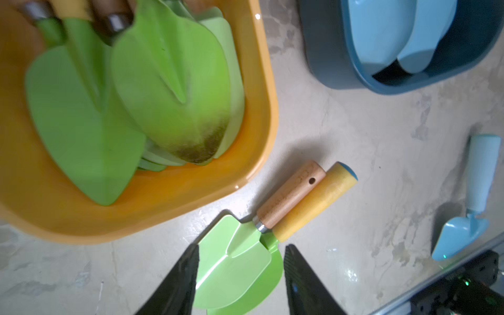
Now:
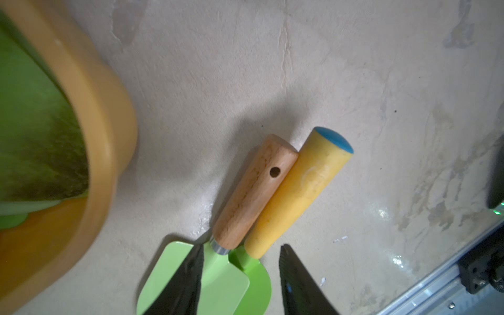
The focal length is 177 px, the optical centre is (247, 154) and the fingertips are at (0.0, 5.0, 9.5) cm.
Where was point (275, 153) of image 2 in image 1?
[315, 169]
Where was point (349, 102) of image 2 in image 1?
[354, 153]
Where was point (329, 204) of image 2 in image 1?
[329, 219]
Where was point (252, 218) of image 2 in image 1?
[289, 208]
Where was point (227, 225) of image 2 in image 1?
[271, 209]
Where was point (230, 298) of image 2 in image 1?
[254, 269]
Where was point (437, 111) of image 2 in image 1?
[404, 174]
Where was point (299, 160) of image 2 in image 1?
[326, 178]
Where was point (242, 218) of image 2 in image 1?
[284, 206]
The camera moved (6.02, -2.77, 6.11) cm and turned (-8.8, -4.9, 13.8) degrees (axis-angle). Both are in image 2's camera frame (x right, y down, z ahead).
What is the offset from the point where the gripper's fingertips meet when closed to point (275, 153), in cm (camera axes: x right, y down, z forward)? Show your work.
Match in image 1: (315, 169)
Lens distortion: small
Without the rotation = (315, 169) rotated by (8.8, 4.9, -13.8) degrees = (332, 123)
Disparity in x = 332 − 275 = 57 px
Pixels from centre = 332 − 247 = 85 px
Depth = (focal length × move right − pixels from centre × move ahead) / disparity = (177 × 6.02 − 85 × 6.11) / 57 = (1065.54 − 519.35) / 57 = 546.19 / 57 = 9.6 cm
Right of the camera = (x − centre x) × depth / focal length = (275 − 247) × 9.6 / 177 = 1.5 cm
Down from the camera = (y − centre y) × depth / focal length = (153 − 154) × 9.6 / 177 = -0.1 cm
From the fingertips = (right, down, depth) − fingertips = (1.5, -0.1, 9.6) − (0.0, 5.0, 9.5) = (1.5, -5.1, 0.1) cm
Is that point where the fingertips would close? no
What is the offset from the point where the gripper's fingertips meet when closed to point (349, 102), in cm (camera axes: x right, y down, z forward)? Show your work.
Match in image 1: (354, 153)
Lens distortion: small
Without the rotation = (354, 153) rotated by (8.8, 4.9, -13.8) degrees = (372, 95)
Disparity in x = 372 − 349 = 23 px
Pixels from centre = 372 − 247 = 125 px
Depth = (focal length × move right − pixels from centre × move ahead) / disparity = (177 × 6.02 − 125 × 6.11) / 23 = (1065.54 − 763.75) / 23 = 301.79 / 23 = 13.1 cm
Right of the camera ≈ 7.6 cm
Down from the camera ≈ -3.5 cm
From the fingertips = (right, down, depth) − fingertips = (7.6, -3.5, 13.1) − (0.0, 5.0, 9.5) = (7.6, -8.5, 3.6) cm
Is that point where the fingertips would close? no
